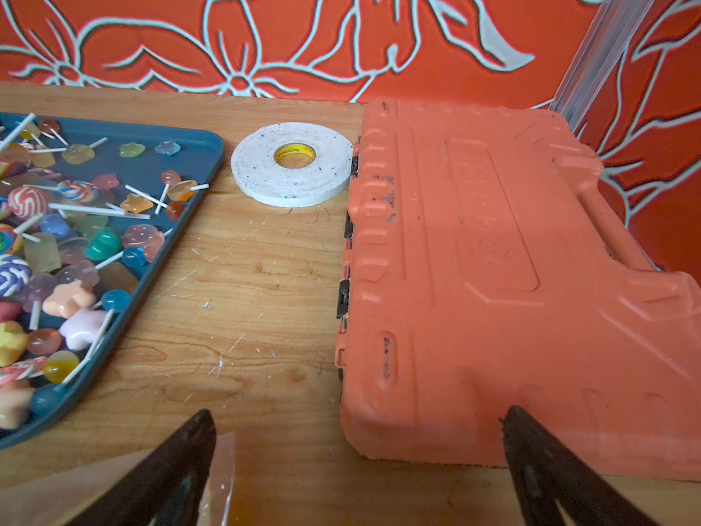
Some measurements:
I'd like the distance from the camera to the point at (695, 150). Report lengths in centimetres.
24.7 centimetres
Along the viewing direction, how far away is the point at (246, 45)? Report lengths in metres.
0.407 metres
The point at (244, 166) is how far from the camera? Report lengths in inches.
11.3 inches
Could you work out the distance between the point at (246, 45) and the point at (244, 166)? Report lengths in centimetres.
23.2 centimetres
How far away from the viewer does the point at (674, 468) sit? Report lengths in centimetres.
11.2 centimetres
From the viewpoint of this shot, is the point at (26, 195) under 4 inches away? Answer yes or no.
no
